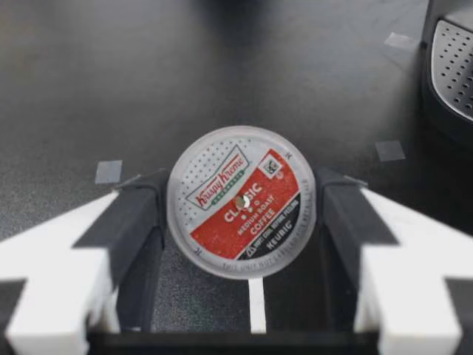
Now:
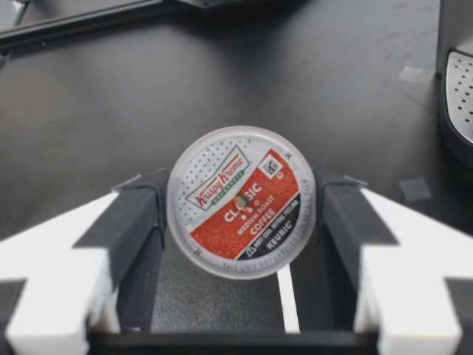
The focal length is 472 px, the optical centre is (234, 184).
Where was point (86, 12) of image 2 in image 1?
out of view
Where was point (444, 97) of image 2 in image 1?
[429, 64]
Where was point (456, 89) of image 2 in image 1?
[441, 57]
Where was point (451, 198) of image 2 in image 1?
[425, 164]
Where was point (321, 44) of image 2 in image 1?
[309, 1]
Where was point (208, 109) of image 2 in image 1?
[188, 55]
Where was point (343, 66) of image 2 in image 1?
[330, 26]
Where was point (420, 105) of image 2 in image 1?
[403, 71]
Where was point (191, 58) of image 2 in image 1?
[174, 2]
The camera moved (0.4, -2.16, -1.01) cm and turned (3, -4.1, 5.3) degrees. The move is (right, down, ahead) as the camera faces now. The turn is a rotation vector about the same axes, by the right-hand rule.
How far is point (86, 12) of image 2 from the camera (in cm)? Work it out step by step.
Match in image 1: out of view, so can't triangulate
Estimated depth ≈ 59.9 cm
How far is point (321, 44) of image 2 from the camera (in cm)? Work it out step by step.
Match in image 1: (309, 1)
Lens distortion: small
Corrected for the turn = (309, 1) rotated by (-3, 4.1, -5.3) degrees = (326, 19)
Disparity in y = 19 - 44 = -25 px
Pixels from centre = 19 - 184 = -165 px
Depth = (focal length · move down - pixels from centre · move ahead) / disparity = (472 · (-2.16) - (-165) · (-1.01)) / (-25) = (-1019.52 - 166.65) / (-25) = -1186.17 / (-25) = 47.4 cm
